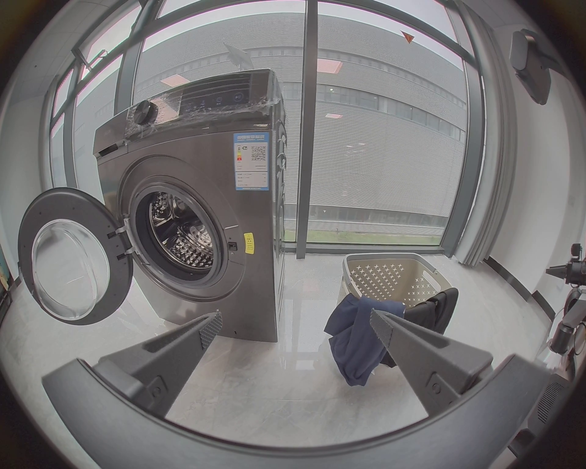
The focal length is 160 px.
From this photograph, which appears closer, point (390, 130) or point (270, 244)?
point (270, 244)

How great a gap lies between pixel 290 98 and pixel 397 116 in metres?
0.76

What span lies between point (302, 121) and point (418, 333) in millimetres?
968

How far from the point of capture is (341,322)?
1.382ft

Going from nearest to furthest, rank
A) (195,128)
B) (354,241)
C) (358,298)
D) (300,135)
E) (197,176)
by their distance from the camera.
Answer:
(195,128) < (197,176) < (358,298) < (300,135) < (354,241)

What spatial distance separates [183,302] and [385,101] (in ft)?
5.21

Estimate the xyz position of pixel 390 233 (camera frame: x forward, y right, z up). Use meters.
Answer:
(1.256, 0.861, 0.010)

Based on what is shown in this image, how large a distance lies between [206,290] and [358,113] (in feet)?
4.16

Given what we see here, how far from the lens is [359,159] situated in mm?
985

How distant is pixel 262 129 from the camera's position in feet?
0.82

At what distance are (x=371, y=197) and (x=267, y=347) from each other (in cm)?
116.0

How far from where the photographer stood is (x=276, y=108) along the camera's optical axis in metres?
0.26

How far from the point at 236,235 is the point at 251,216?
64 mm

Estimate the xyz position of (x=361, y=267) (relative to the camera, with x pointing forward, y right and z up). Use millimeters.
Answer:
(587, 273, -128)

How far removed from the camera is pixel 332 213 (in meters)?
1.17

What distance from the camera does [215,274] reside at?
1.350ft

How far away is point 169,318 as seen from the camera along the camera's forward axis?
559 millimetres

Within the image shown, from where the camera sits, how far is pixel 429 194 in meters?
1.08

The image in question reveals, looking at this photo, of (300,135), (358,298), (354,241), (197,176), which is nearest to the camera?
(197,176)

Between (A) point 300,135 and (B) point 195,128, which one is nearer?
(B) point 195,128

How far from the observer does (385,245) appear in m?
1.28

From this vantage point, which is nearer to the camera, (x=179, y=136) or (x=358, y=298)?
(x=179, y=136)

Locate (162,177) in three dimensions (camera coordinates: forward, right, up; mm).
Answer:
(300, -310, 136)
